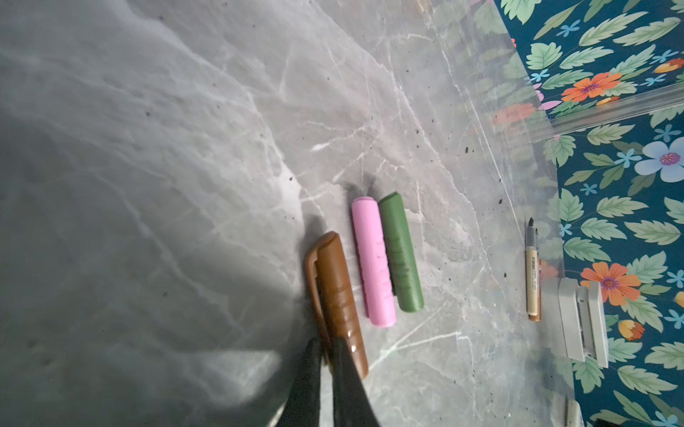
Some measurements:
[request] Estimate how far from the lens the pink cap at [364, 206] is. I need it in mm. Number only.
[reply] 111
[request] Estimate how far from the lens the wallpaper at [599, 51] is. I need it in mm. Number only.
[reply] 432
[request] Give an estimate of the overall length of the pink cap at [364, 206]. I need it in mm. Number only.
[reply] 58
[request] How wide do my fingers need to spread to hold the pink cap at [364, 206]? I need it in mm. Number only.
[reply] 13
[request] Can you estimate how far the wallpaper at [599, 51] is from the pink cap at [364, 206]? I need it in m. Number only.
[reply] 0.636
